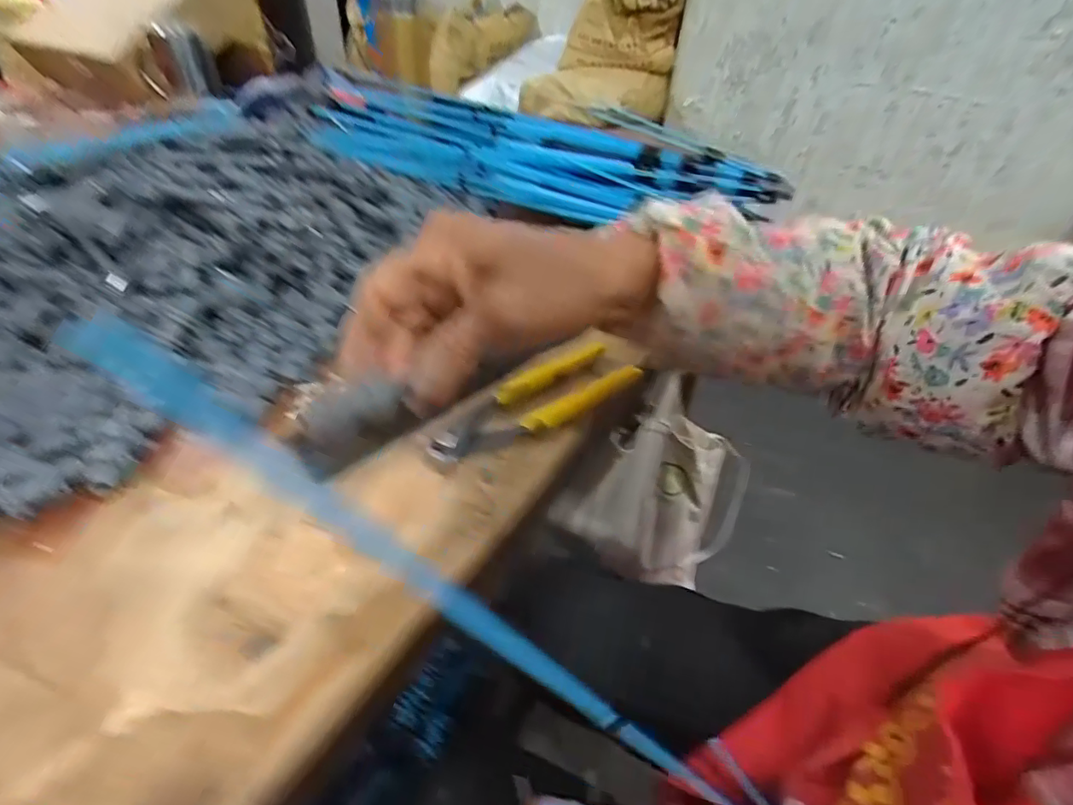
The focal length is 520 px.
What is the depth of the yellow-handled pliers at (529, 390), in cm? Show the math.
Edge pixels: (427, 455), (638, 364)
Real size across the view ~ 15.5 cm
Size in pixels = sqrt((638 - 427)**2 + (455 - 364)**2) = 230 px
Depth = focal length * real size / size in pixels = 520 * 15.5 / 230 = 35.0 cm
